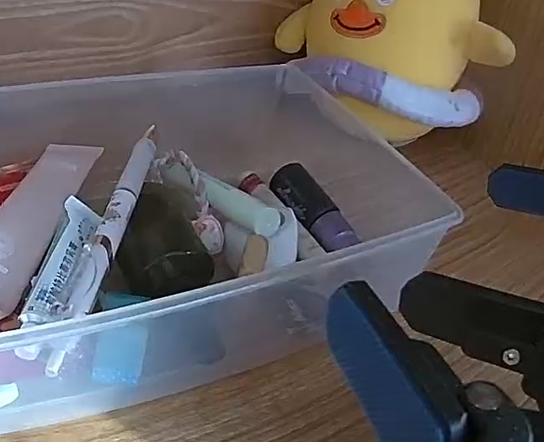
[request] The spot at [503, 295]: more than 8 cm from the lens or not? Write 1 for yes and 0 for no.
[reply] 1
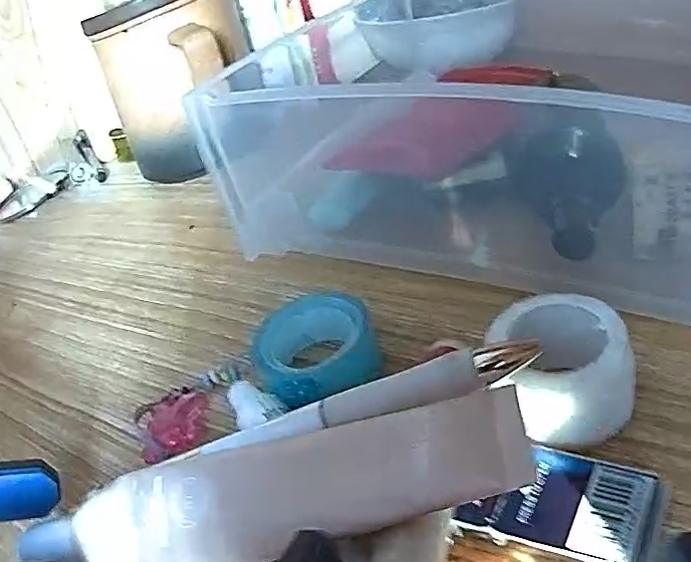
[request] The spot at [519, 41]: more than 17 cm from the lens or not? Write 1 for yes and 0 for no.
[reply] 1
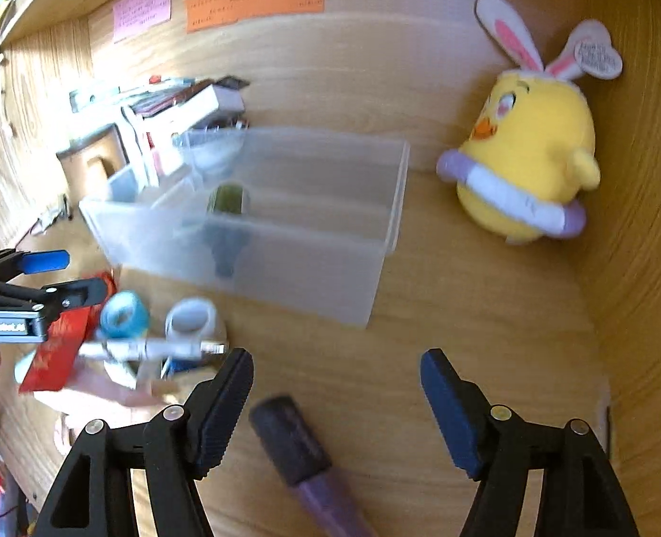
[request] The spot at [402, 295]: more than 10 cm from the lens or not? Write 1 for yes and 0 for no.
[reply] 1
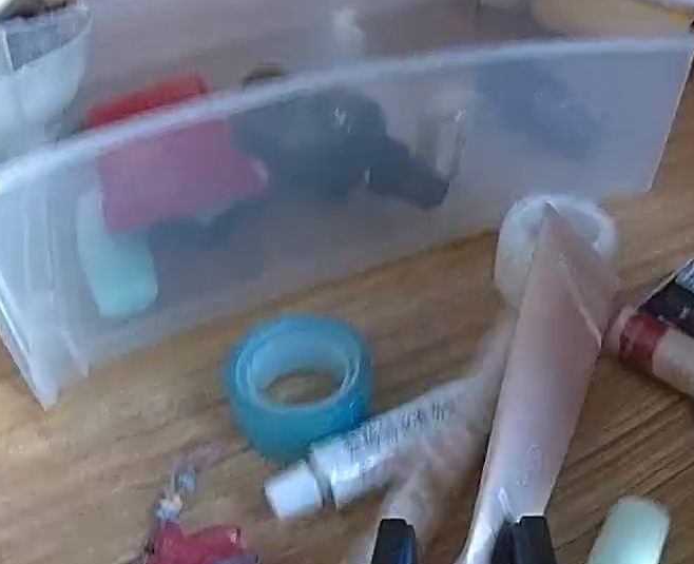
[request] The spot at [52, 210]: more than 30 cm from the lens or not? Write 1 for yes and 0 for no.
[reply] 0
